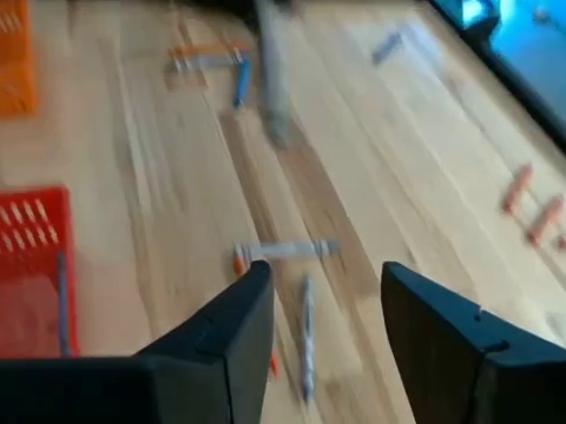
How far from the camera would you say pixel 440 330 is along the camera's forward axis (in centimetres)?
7.0

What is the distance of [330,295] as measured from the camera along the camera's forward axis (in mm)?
309

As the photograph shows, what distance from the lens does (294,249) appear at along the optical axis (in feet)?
1.056

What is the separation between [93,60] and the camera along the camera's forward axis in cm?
41.5

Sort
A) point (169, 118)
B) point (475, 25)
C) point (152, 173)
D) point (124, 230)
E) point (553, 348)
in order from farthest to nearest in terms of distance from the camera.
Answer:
1. point (475, 25)
2. point (169, 118)
3. point (152, 173)
4. point (124, 230)
5. point (553, 348)

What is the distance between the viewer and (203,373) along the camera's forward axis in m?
0.047

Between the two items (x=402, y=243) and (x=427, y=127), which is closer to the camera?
(x=402, y=243)

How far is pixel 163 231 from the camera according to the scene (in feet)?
1.037

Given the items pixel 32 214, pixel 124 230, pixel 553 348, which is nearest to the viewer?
pixel 553 348

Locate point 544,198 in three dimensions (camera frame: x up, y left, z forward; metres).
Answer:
(0.015, -0.293, 0.415)

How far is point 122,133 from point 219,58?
0.519ft

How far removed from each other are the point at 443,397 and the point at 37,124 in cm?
40.0

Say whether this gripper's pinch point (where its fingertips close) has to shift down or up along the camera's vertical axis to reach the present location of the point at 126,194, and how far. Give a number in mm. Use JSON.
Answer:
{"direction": "up", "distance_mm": 33}

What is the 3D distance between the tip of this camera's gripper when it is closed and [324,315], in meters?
0.200

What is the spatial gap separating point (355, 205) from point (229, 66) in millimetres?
227

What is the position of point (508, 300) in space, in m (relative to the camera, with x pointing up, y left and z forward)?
(-0.080, -0.203, 0.333)

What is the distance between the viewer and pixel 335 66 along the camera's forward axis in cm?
48.7

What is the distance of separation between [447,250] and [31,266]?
34.5cm

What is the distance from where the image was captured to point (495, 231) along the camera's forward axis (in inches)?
14.83

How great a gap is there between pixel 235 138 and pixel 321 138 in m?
0.092

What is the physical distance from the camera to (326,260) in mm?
326

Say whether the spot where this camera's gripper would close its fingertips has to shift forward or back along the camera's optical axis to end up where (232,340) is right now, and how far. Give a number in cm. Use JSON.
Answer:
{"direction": "back", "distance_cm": 4.7}

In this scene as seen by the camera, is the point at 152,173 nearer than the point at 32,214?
No

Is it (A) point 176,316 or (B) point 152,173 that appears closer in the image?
(A) point 176,316

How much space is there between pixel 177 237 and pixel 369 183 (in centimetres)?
19.4

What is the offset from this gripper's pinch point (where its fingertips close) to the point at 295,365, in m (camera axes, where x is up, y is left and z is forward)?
(-0.092, 0.006, 0.164)

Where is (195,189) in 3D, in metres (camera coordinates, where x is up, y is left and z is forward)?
(0.021, 0.078, 0.344)
